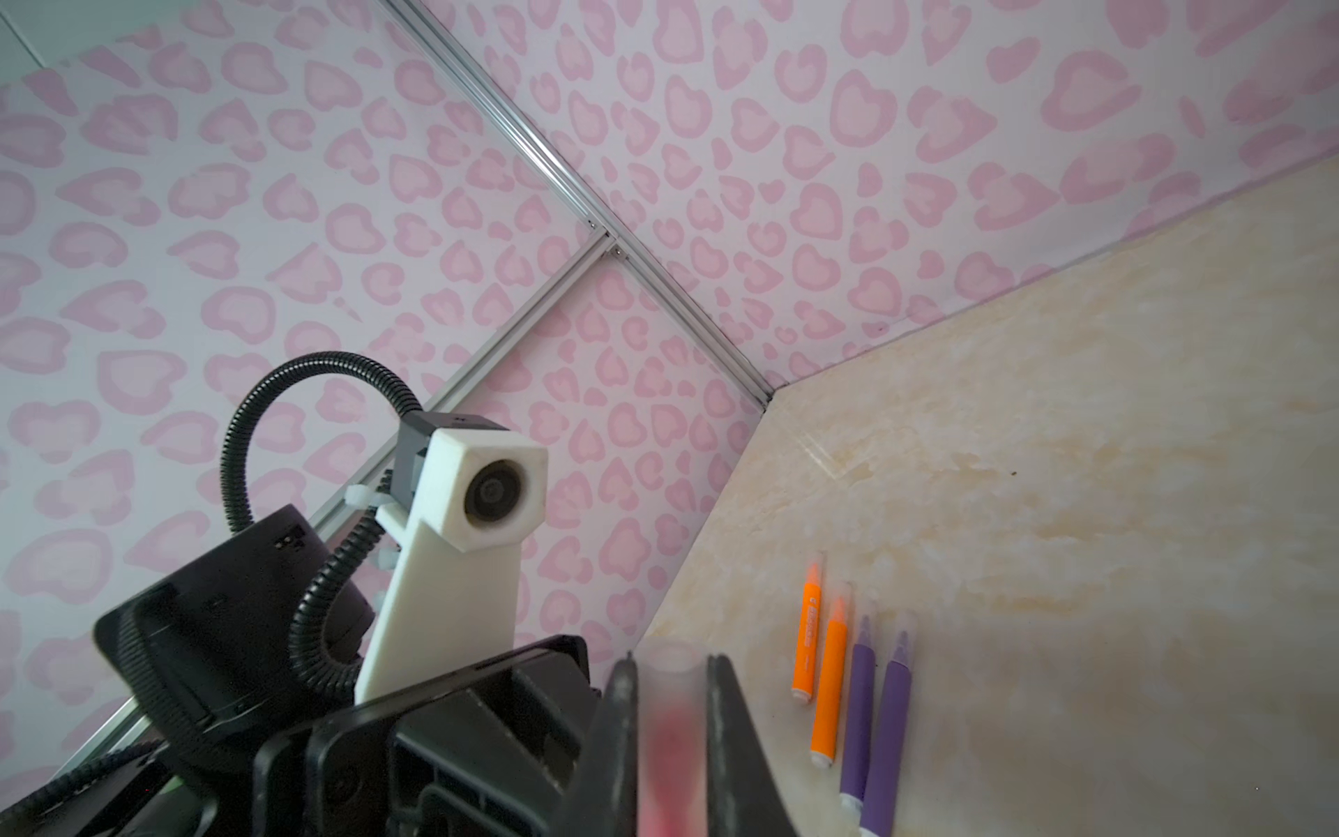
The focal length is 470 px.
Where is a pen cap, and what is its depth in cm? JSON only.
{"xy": [904, 623], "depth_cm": 34.9}
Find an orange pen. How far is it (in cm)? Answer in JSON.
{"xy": [834, 646], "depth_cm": 36.9}
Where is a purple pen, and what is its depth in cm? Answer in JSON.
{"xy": [886, 759], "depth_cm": 28.5}
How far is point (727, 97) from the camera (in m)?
0.573
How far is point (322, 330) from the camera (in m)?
0.606
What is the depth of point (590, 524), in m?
0.720
